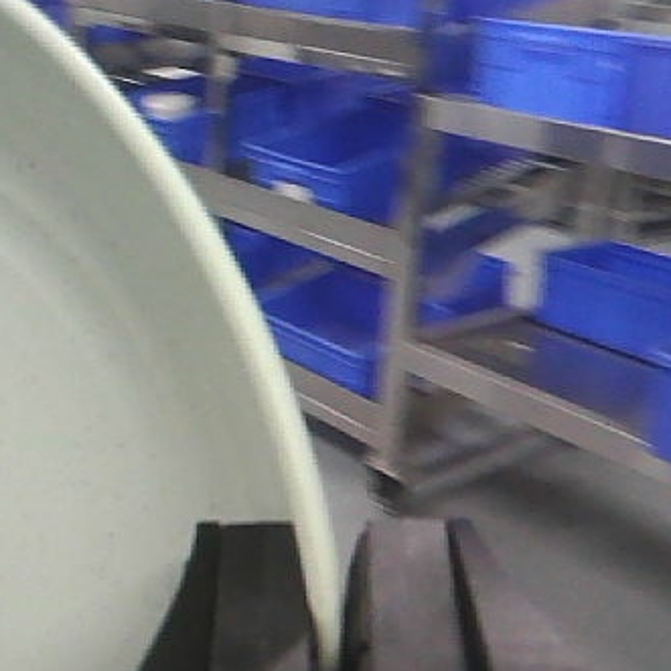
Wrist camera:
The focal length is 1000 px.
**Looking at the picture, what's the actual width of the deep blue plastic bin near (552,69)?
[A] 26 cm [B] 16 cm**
B

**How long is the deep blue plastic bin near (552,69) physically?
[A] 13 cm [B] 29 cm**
B

